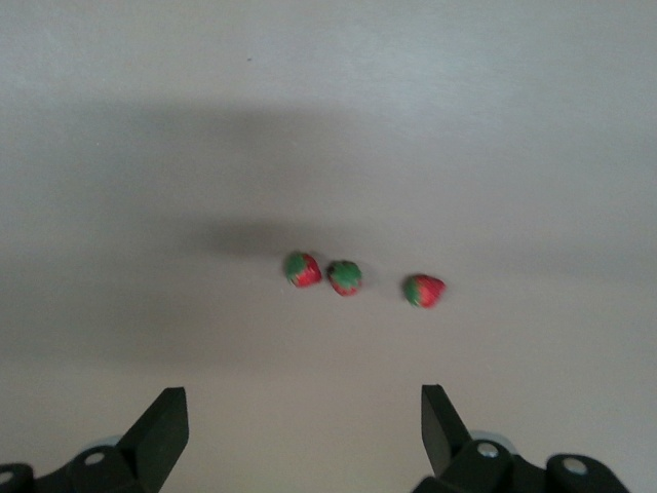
Seen from the camera, the spot at pixel (x=116, y=460) lies at a depth of 0.103 meters.
Seen from the camera, the spot at pixel (x=350, y=133) lies at a depth of 0.346 meters.
Seen from the camera, the spot at pixel (x=325, y=340) lies at a depth of 0.424 meters.
Seen from the camera, the spot at pixel (x=163, y=411) lies at a depth of 0.130 meters.
Seen from the camera, the spot at pixel (x=489, y=76) lies at a depth of 0.327 meters.
Seen from the camera, the spot at pixel (x=538, y=372) lies at a depth of 0.433 meters.
Taking depth into account, the spot at pixel (x=163, y=411) and the spot at pixel (x=350, y=133) are 0.275 meters apart.
From the viewpoint of this photo, the spot at pixel (x=526, y=146) is 0.347 meters away.
